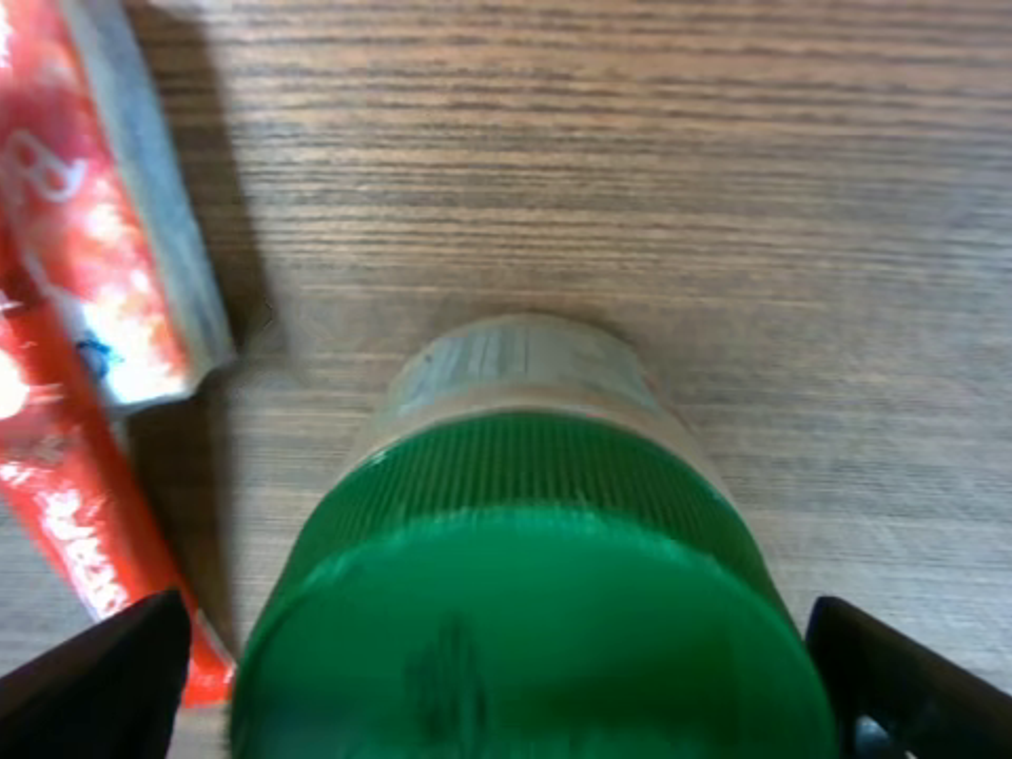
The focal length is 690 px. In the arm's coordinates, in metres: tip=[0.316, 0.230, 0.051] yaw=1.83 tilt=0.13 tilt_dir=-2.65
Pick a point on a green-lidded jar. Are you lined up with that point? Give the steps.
Green-lidded jar: at (528, 610)
Where the gripper would land: (504, 453)
Offset right in the picture: about 0.004 m
Offset up in the picture: about 0.020 m (as if seen from straight overhead; perspective puts the point's pixel below the landing spot)
Picture right, in the arm's axes = (cos(yaw), sin(yaw)) = (cos(1.83), sin(1.83)) = (-0.256, 0.967)
Picture up, in the arm's axes = (-sin(yaw), cos(yaw)) = (-0.967, -0.256)
Move = offset right * picture right + offset up * picture up = 0.004 * (-0.256, 0.967) + 0.020 * (-0.967, -0.256) = (-0.020, -0.001) m
Goal = tip + move = (0.316, 0.230) + (-0.020, -0.001) = (0.296, 0.229) m
Distance to move = sqrt((-0.020)^2 + (-0.001)^2) = 0.02002 m
Lined up (within 0.02 m)? 0.02002 >= 0.02, so no
